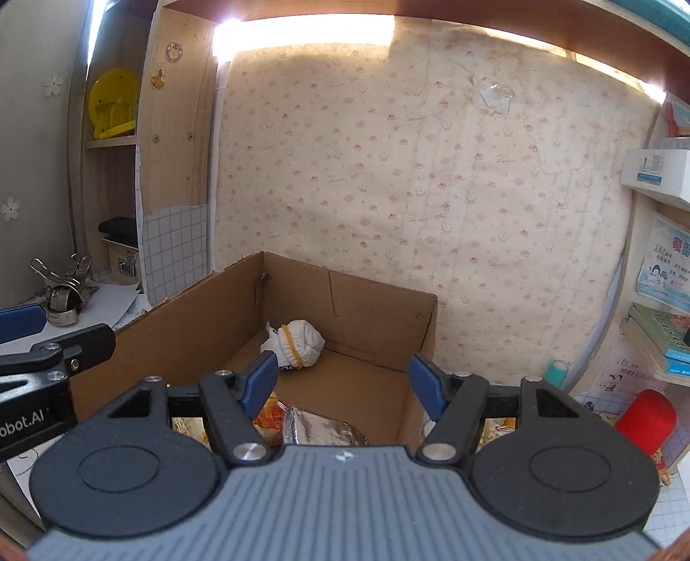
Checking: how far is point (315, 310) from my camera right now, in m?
Roughly 0.405 m.
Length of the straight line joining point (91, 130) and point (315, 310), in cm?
Roughly 49.2 cm.
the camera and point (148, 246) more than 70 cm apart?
Nope.
